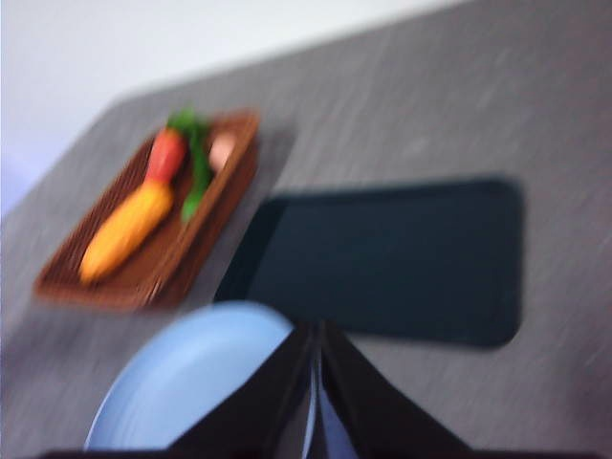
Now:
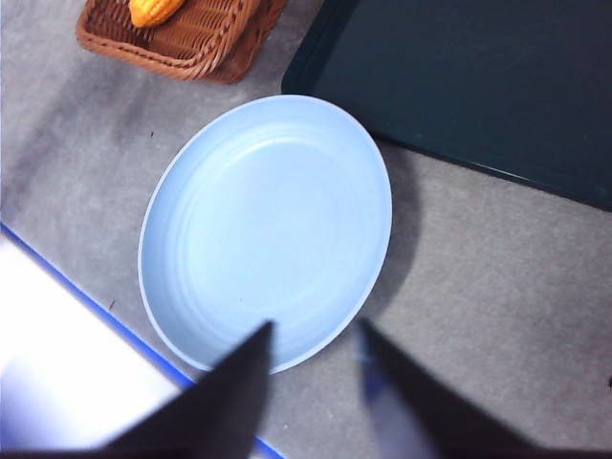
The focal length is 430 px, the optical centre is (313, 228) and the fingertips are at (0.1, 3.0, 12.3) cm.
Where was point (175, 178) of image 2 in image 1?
[120, 394]
